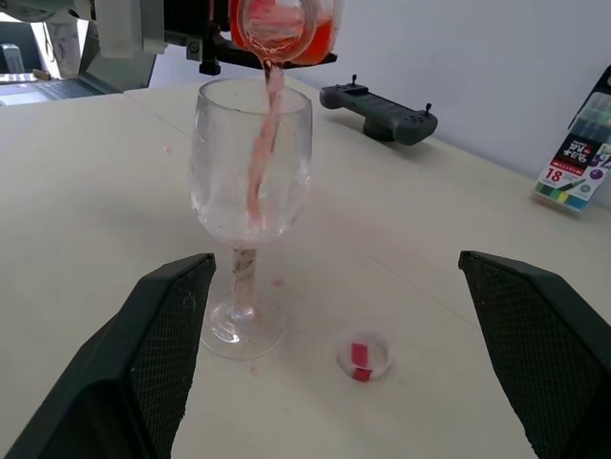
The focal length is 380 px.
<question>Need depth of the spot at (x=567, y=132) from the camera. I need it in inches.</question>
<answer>20.4 in.</answer>
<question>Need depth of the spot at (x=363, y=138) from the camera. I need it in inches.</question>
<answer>25.4 in.</answer>
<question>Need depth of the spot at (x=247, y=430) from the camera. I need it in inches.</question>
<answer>8.7 in.</answer>
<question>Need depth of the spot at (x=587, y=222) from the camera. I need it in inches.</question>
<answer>20.0 in.</answer>
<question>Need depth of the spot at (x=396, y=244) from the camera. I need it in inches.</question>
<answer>15.8 in.</answer>
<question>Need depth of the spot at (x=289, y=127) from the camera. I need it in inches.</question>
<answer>7.4 in.</answer>
